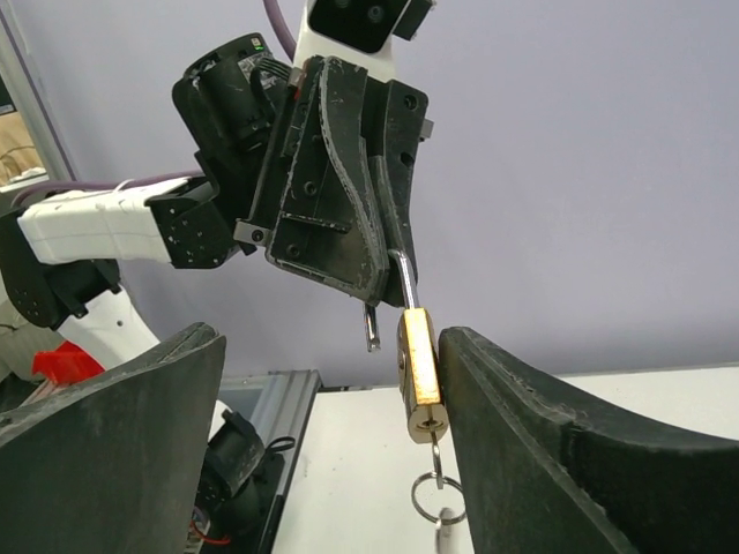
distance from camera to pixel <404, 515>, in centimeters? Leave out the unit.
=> 58.7
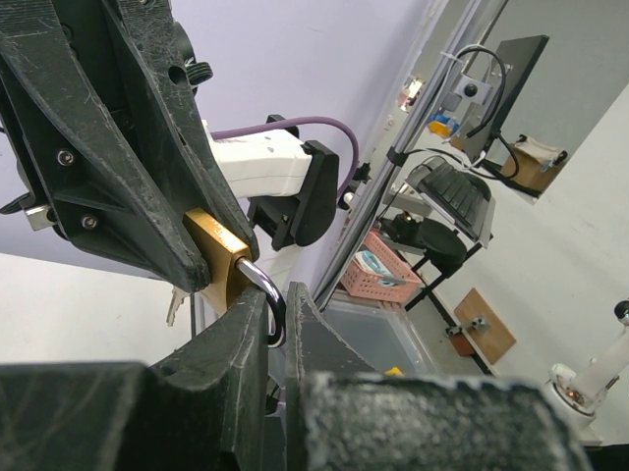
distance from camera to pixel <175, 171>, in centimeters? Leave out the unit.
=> 16.2
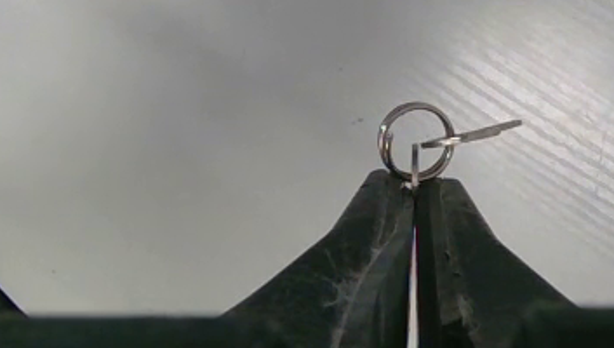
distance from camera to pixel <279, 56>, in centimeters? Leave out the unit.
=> 27.9
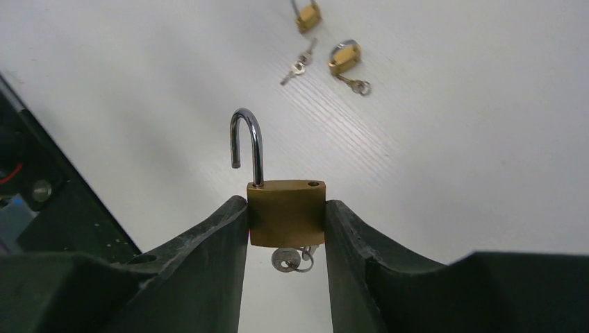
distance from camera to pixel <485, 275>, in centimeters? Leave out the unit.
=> 3.3
